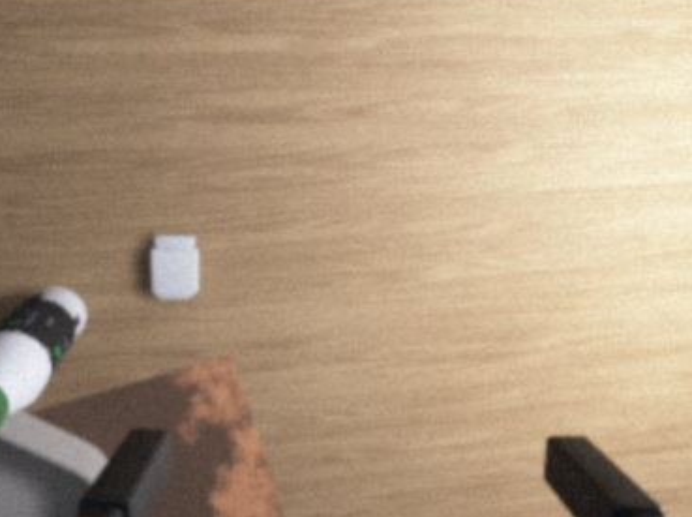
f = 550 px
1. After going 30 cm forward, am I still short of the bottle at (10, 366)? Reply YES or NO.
NO
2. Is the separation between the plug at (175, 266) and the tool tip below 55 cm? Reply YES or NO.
YES
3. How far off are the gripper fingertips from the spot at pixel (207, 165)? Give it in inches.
The spot at pixel (207, 165) is 11.9 in away.
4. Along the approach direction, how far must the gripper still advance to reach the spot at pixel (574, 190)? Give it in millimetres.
Estimated 320 mm.
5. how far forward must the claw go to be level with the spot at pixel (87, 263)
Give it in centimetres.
28.0 cm.
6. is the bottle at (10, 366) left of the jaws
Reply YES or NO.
YES
